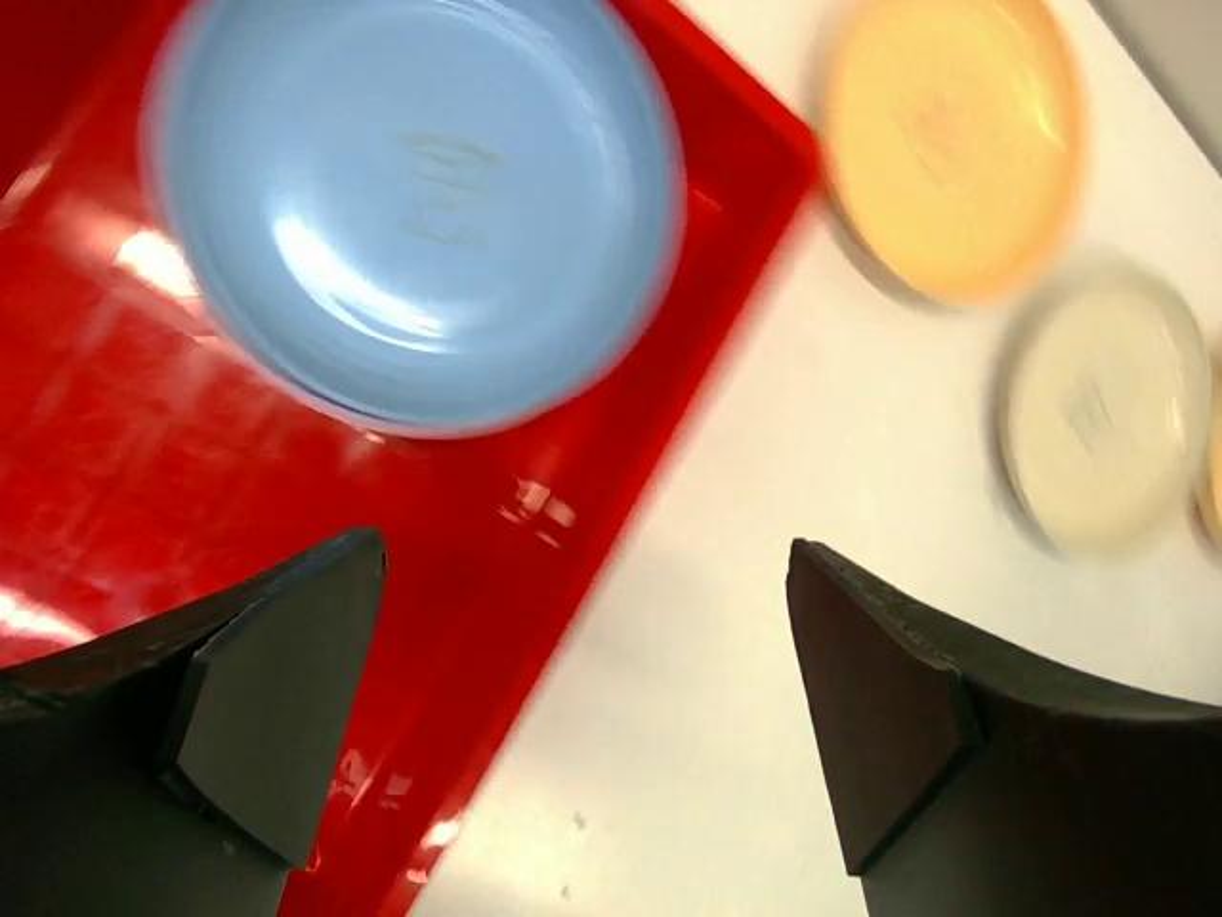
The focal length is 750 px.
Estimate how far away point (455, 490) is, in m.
0.367
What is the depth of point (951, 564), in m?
0.495
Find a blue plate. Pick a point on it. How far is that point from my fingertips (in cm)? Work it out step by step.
Where the fingertips would meet: pixel (580, 549), depth ≈ 14.9 cm
Blue plate: pixel (411, 201), depth ≈ 31.5 cm
Forward = object depth - fingertip depth = 31.5 - 14.9 = 16.6 cm
Right of the fingertips ≈ -7.8 cm
Down from the fingertips ≈ -12.8 cm
Total distance = sqrt(forward^2 + right^2 + down^2) = sqrt(16.6^2 + (-7.8)^2 + (-12.8)^2) = 22.4 cm
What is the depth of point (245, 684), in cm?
9.6
